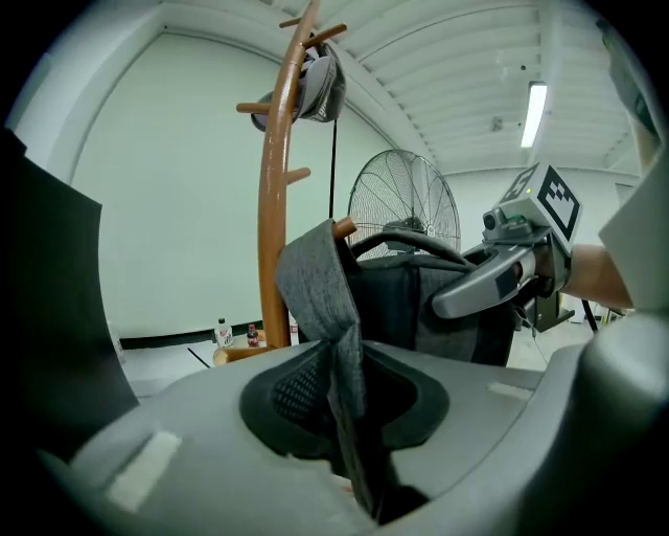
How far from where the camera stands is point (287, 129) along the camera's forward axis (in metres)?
0.154

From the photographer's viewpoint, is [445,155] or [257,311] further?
[445,155]

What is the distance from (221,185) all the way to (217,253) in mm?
378

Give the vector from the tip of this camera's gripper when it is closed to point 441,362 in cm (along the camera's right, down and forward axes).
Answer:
(4.2, -0.7, -5.0)

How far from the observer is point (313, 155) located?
1.088m

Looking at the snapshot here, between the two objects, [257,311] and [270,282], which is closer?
[270,282]

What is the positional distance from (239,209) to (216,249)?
10.12 inches

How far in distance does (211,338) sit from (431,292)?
112.2 centimetres

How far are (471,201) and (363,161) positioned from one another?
8.019 feet

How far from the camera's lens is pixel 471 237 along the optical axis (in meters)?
2.388

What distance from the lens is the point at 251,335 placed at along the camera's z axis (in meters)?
0.742

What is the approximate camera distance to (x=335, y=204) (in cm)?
127.2

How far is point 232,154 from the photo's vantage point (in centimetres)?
71.3

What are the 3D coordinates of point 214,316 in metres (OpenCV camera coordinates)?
(-0.674, 0.286, 0.727)

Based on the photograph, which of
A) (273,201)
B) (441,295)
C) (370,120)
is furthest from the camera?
(370,120)

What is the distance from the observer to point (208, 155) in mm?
624

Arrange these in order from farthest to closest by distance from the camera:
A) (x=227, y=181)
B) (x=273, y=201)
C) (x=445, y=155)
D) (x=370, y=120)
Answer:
(x=445, y=155) > (x=370, y=120) > (x=227, y=181) > (x=273, y=201)

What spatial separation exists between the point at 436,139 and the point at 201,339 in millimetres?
3771

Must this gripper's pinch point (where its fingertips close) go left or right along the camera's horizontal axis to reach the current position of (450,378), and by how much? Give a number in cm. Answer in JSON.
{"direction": "right", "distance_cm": 3.7}

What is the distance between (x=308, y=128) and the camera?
3.381ft

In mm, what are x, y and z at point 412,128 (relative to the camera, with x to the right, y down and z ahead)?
(1148, -2075, 1808)

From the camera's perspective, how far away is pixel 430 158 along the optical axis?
2.438 metres

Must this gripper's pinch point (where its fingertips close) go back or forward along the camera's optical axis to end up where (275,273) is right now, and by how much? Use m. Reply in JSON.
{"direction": "forward", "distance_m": 0.043}

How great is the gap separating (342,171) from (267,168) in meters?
1.377

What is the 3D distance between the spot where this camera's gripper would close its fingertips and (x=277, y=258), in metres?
0.107

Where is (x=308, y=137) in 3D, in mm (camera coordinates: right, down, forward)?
(-218, -1008, 1041)

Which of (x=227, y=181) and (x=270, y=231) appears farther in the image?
(x=227, y=181)
